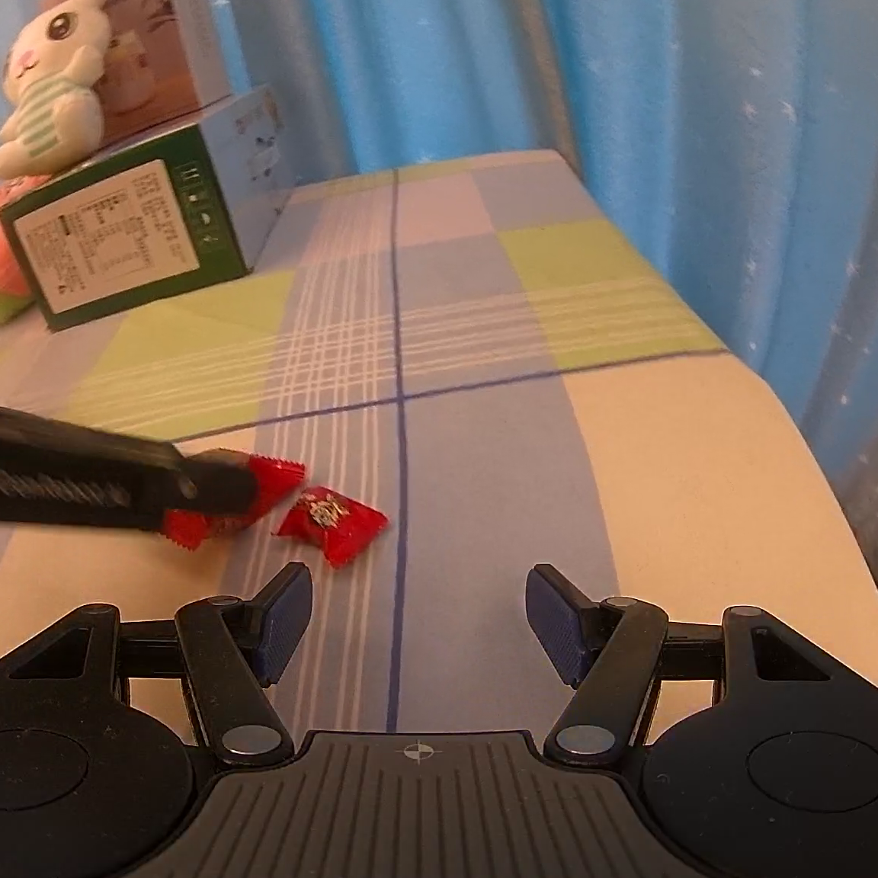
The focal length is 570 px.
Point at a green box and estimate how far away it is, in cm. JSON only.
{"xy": [171, 212], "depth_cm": 37.2}
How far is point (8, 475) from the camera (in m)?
0.10
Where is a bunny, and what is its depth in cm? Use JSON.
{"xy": [57, 57], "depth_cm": 31.3}
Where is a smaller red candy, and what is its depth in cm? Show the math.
Location: (324, 518)
Opposite edges: (294, 504), (367, 545)
Size in the image = √((367 − 294)² + (545 − 504)²) = 84 px
Actual size ≈ 3.3 cm
Depth = focal length × actual size ÷ size in the image = 570 × 3.3 ÷ 84 = 22.4 cm
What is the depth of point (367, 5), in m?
0.53
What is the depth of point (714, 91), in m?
0.48
